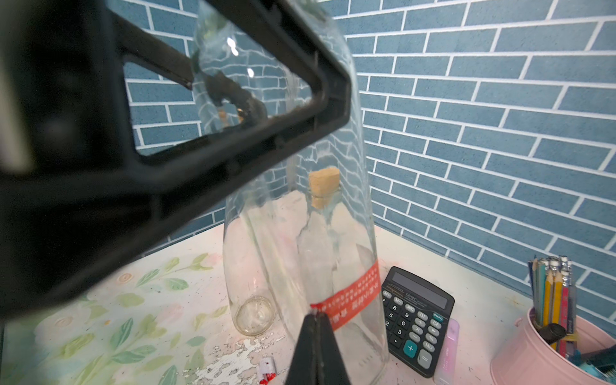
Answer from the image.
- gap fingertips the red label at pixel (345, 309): 26mm
